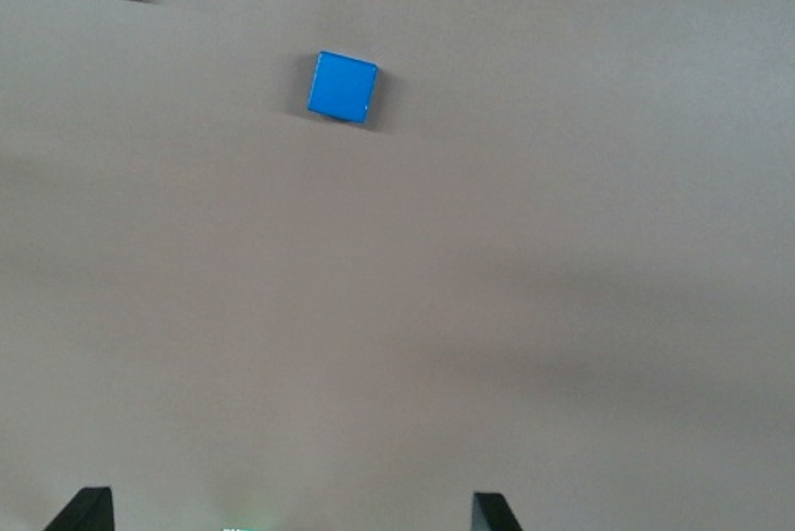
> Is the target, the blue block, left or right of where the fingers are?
Right.
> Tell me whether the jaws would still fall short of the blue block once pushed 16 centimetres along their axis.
Yes.
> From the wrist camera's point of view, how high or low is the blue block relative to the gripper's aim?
Up 18.3 centimetres.
